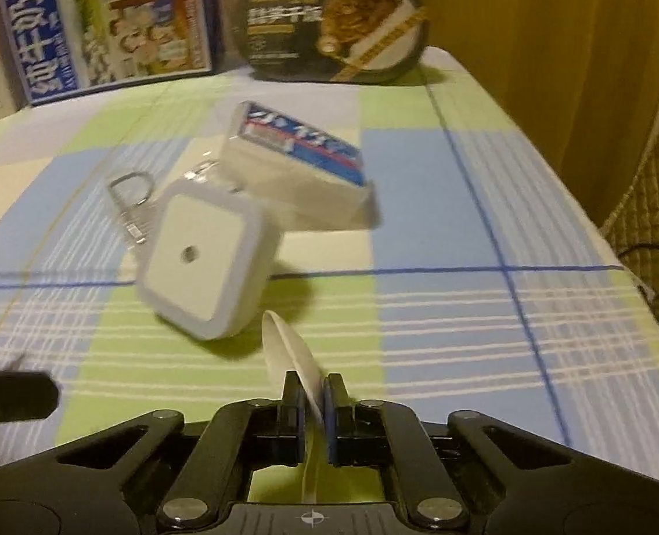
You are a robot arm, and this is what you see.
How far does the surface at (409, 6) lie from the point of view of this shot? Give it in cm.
38 centimeters.

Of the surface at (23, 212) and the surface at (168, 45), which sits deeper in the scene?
The surface at (168, 45).

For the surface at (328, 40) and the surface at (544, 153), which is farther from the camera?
The surface at (544, 153).

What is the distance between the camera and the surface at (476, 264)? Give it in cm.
23 centimeters.

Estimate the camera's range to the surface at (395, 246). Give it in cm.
25 centimeters.

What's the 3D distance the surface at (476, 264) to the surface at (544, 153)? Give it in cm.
58 centimeters.

